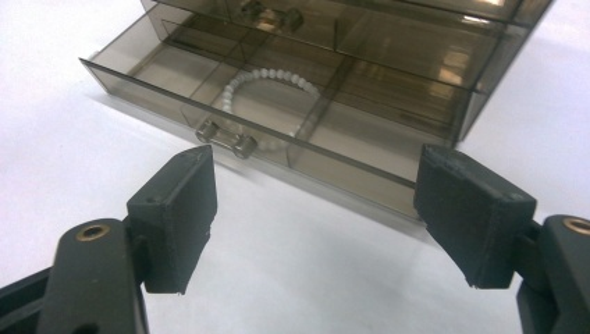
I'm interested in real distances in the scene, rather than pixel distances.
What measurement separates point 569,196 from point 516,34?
0.093 metres

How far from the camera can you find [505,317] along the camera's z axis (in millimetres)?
126

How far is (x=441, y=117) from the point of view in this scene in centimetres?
18.5

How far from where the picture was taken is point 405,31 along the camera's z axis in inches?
5.47

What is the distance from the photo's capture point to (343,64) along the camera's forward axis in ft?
0.622

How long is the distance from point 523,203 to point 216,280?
0.404ft

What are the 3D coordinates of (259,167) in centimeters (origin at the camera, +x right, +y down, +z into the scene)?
(-2.0, 0.1, 17.4)

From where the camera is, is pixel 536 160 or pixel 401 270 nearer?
pixel 401 270

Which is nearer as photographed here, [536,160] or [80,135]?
[536,160]

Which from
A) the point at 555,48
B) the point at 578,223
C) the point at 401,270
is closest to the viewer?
the point at 578,223

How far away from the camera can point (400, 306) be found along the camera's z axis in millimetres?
131

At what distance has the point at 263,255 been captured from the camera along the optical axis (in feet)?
0.480

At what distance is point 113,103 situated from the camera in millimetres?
210

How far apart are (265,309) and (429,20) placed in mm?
145

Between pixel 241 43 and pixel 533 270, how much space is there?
198 millimetres

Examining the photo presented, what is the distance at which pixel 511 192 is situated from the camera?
69 mm

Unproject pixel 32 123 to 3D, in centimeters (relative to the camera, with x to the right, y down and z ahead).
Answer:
(-17.7, -3.0, 20.4)

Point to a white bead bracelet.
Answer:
(269,86)
